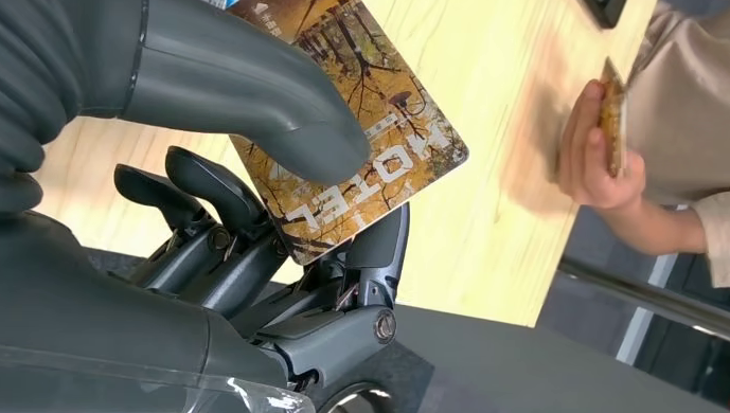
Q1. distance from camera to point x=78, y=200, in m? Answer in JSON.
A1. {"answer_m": 0.206}

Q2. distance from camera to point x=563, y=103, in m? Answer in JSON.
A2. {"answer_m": 0.440}

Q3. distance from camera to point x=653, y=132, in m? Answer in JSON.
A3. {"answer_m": 0.752}

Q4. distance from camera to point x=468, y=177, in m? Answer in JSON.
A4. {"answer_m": 0.376}

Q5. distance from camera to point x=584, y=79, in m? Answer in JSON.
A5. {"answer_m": 0.454}

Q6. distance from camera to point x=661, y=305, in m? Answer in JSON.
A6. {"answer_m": 1.087}

